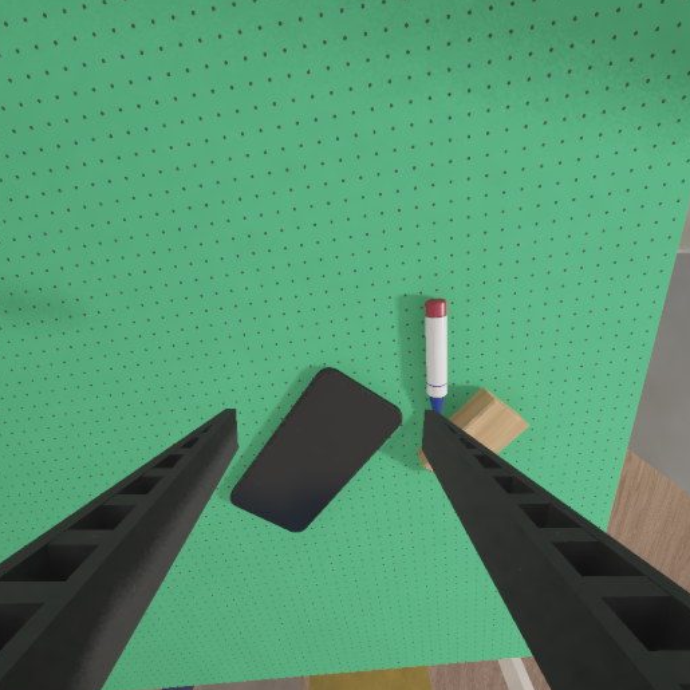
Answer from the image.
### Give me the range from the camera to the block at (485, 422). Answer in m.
0.213 metres.

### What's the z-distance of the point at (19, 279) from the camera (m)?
0.190 metres.

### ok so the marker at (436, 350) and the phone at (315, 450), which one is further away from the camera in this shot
The phone.

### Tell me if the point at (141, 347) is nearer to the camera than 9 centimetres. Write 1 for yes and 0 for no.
0

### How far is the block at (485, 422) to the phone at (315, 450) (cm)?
13.1 centimetres.

